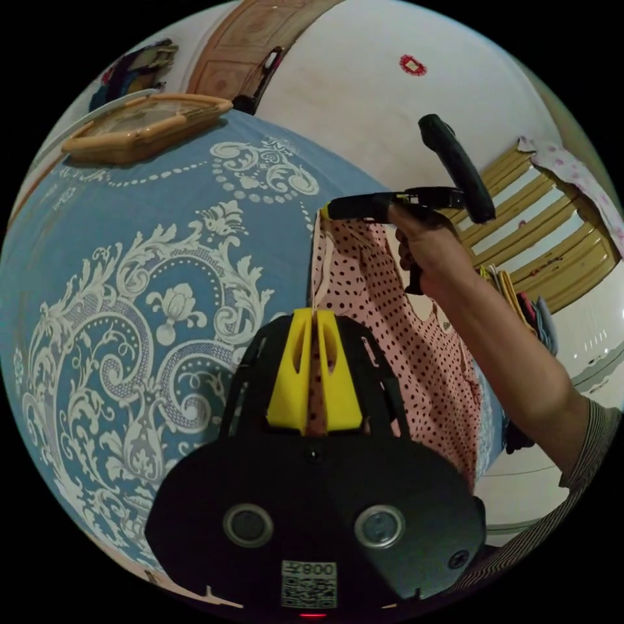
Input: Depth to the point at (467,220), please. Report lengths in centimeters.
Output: 168.9
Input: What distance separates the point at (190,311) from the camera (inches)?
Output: 6.6
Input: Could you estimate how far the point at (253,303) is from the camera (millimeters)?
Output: 207
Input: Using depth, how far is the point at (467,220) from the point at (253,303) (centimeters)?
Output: 283.2
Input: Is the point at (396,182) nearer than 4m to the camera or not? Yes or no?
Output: Yes.
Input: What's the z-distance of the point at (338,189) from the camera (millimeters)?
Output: 407
